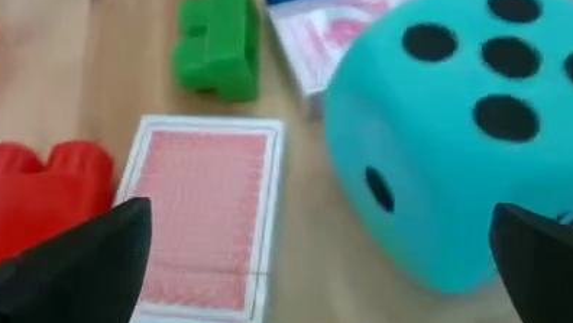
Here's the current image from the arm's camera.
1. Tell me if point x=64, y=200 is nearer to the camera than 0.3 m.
yep
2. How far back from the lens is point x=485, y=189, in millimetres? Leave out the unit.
123
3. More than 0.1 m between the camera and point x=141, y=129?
yep
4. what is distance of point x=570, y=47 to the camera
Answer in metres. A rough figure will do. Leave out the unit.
0.14
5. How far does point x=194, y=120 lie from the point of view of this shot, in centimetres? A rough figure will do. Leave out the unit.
21
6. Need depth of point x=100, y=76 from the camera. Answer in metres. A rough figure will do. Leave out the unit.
0.25
